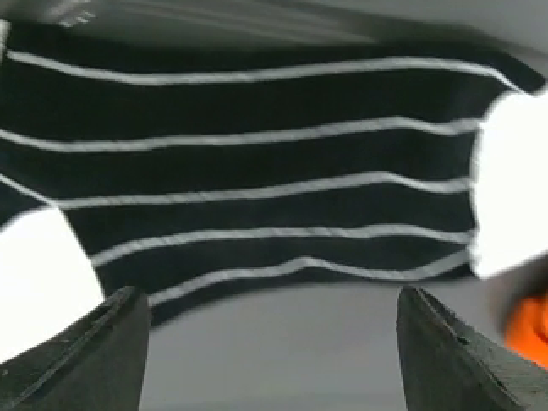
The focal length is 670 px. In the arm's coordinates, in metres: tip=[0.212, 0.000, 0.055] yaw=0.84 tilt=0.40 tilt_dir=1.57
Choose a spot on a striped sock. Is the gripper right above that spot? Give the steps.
Striped sock: at (188, 176)
Going straight down, the gripper lands at: (225, 203)
Gap right in the picture ≈ -0.009 m
Gap up in the picture ≈ 0.010 m
Picture right, in the arm's axes = (cos(yaw), sin(yaw)) = (cos(0.84), sin(0.84)) = (0.667, 0.745)
Picture up, in the arm's axes = (-sin(yaw), cos(yaw)) = (-0.745, 0.667)
Move = gap right · picture right + gap up · picture up = -0.009 · (0.667, 0.745) + 0.010 · (-0.745, 0.667) = (-0.013, 0.000) m
Target = tip + move = (0.212, 0.000) + (-0.013, 0.000) = (0.199, 0.000) m
Length of the move = √((-0.013)² + 0.000²) = 0.013 m
Lined up (within 0.02 m)? 0.013 < 0.02, so yes
